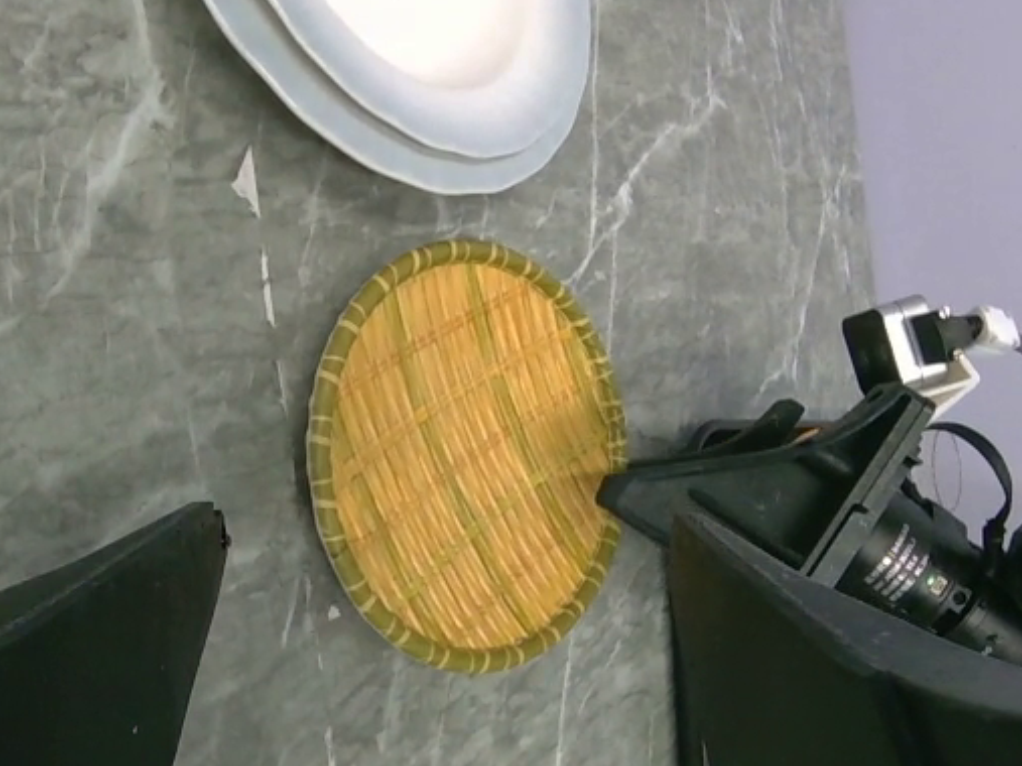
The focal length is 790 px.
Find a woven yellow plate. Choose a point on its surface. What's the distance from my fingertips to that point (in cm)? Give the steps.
Where the fingertips would meet: pixel (445, 526), depth ≈ 14.9 cm
Woven yellow plate: pixel (468, 412), depth ≈ 33.9 cm
Forward = object depth - fingertip depth = 33.9 - 14.9 = 19.0 cm
Right of the fingertips ≈ 0.2 cm
Down from the fingertips ≈ -2.6 cm
Total distance = sqrt(forward^2 + right^2 + down^2) = sqrt(19.0^2 + 0.2^2 + (-2.6)^2) = 19.2 cm
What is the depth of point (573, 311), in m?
0.37
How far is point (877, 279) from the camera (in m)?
0.71
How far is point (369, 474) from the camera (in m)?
0.29
